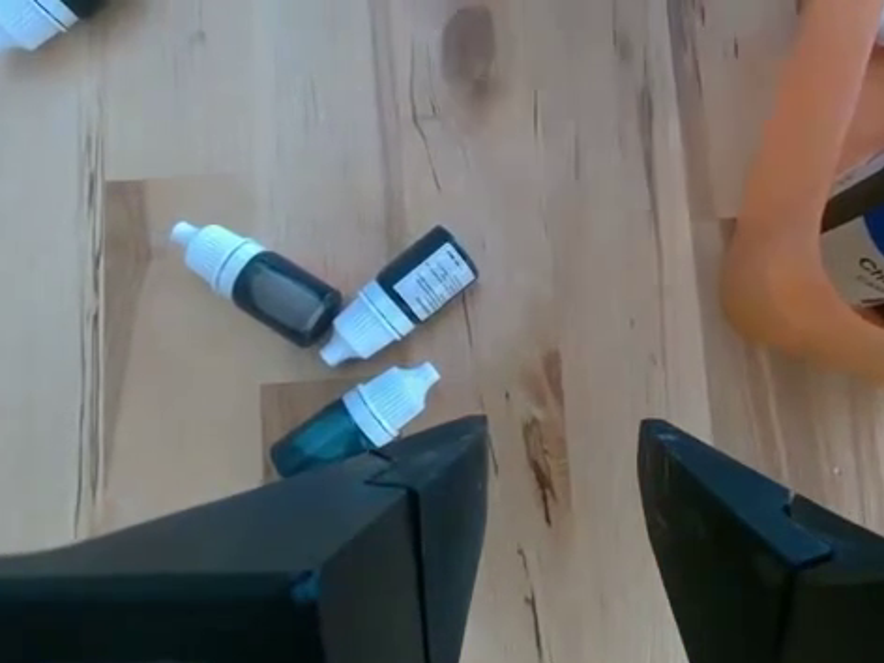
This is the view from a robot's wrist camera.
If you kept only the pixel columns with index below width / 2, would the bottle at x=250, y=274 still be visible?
yes

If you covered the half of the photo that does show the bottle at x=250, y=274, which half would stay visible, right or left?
right

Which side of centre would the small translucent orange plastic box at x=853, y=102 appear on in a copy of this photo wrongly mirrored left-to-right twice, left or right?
right

